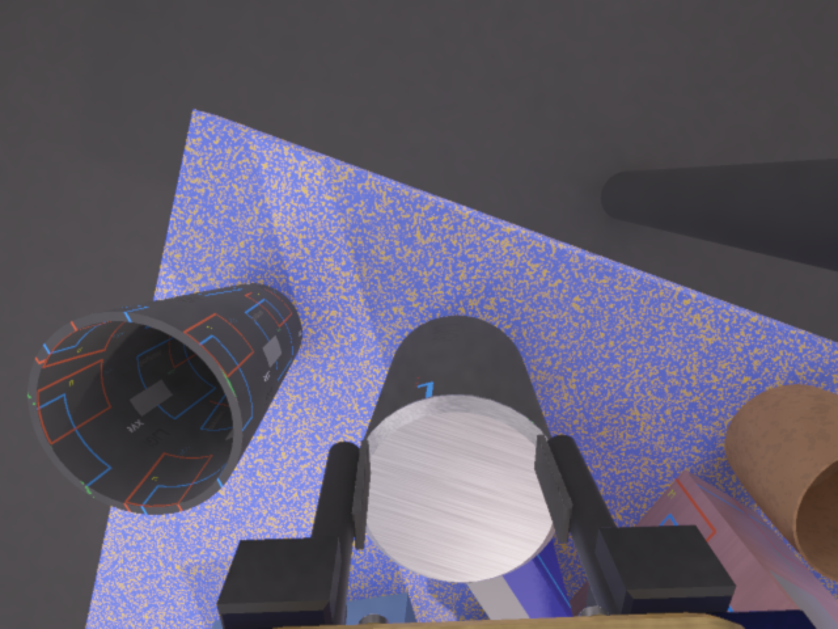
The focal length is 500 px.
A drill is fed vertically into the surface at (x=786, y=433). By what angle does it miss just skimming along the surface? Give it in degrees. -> 3
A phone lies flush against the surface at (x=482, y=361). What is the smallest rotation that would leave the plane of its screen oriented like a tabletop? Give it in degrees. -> 90
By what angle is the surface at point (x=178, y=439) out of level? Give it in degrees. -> 84
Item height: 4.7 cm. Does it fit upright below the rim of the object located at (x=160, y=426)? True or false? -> True.
